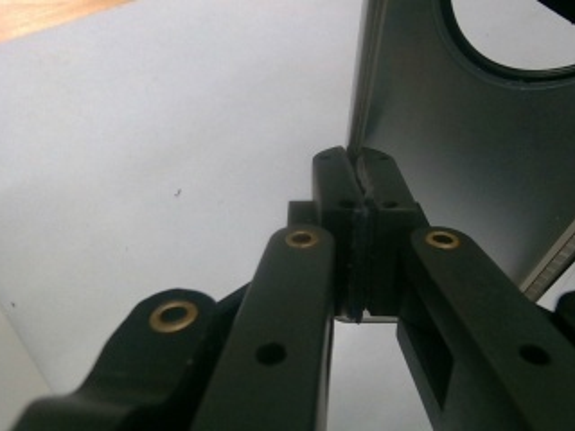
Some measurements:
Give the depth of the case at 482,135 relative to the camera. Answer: Depth: 4.8in.
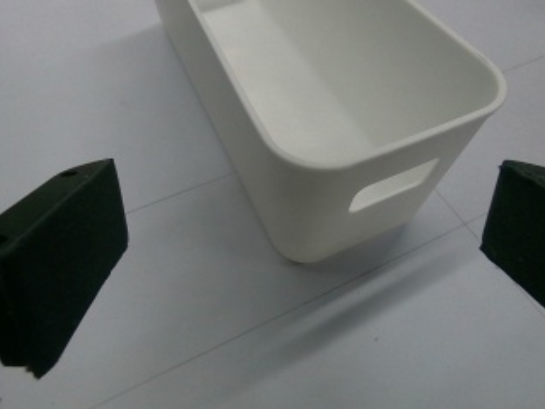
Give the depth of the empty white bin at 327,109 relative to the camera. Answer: Depth: 10.2in.
